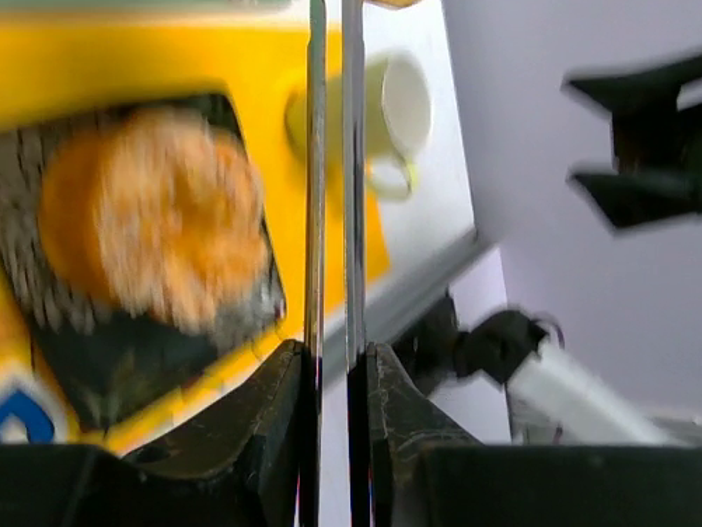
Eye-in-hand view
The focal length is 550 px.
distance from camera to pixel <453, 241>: 78 centimeters
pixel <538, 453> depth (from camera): 3 centimeters
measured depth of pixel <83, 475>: 3 centimeters
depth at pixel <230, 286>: 34 centimeters
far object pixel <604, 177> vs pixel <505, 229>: Pixel <505, 229>
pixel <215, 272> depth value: 33 centimeters
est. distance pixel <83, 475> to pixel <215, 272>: 30 centimeters
